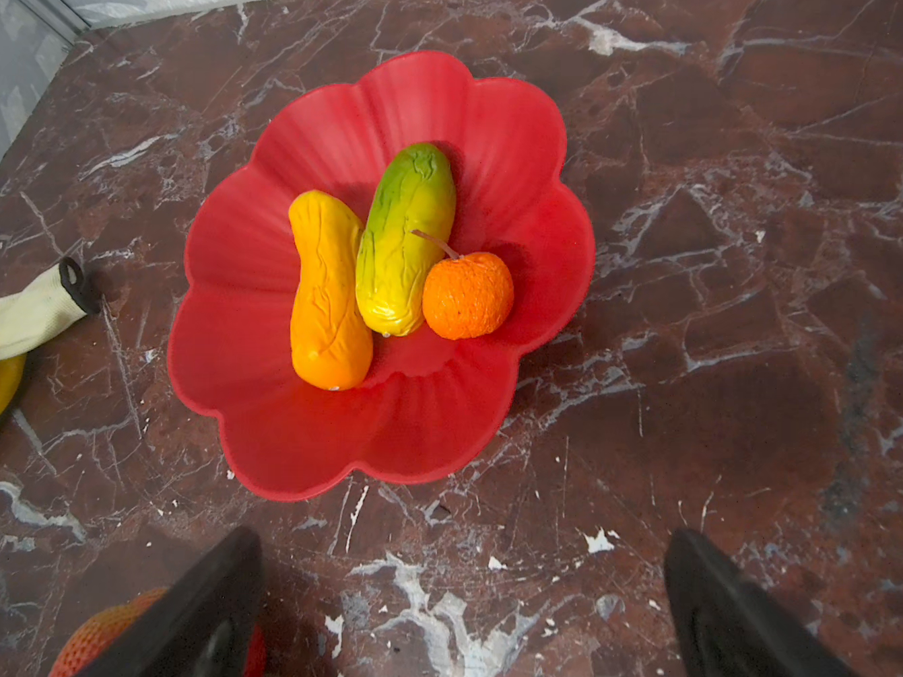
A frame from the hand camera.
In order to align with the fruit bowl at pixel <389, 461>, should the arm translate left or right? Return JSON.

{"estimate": "left"}

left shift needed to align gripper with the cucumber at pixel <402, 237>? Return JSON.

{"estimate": true}

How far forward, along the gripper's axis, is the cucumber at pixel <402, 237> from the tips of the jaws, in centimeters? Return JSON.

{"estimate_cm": 17.4}

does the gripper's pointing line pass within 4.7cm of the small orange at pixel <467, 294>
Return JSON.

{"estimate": true}

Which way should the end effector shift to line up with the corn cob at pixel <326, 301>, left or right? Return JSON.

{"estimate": "left"}

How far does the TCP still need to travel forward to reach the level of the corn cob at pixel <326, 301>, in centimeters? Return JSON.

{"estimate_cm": 16.4}

